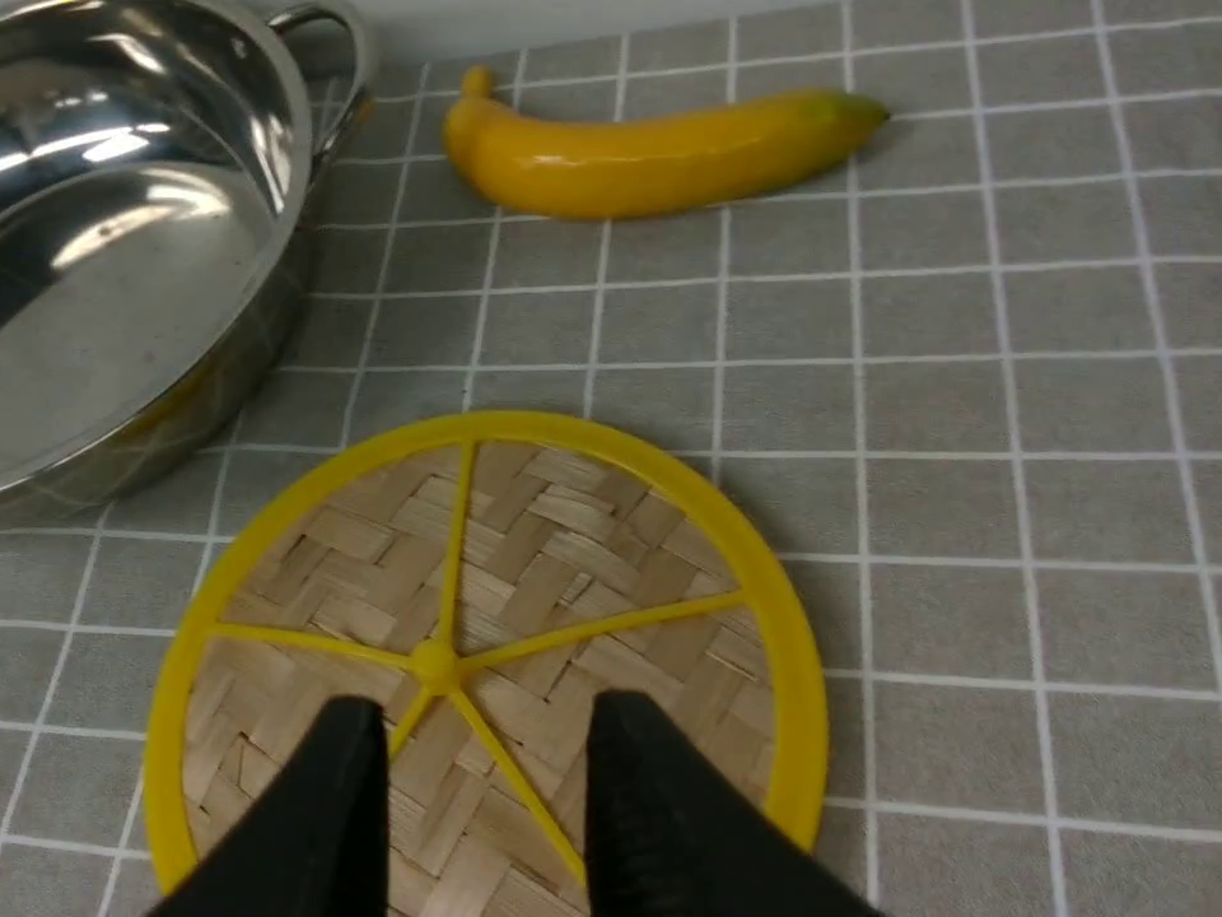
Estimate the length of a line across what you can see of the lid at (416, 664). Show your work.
Real size ≈ 22.4 cm
Endpoints: (163, 664), (820, 664)
Size in the image = 820 − 163 = 657 px
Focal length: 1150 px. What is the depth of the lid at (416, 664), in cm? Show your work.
Depth = focal length × real size / size in the image = 1150 × 22.4 / 657 = 39.2 cm
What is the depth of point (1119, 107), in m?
0.441
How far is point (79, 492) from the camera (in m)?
0.440
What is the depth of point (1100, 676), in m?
0.338
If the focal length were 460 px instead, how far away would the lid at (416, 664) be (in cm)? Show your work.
Depth = focal length × real size / size in the image = 460 × 22.4 / 657 = 15.7 cm
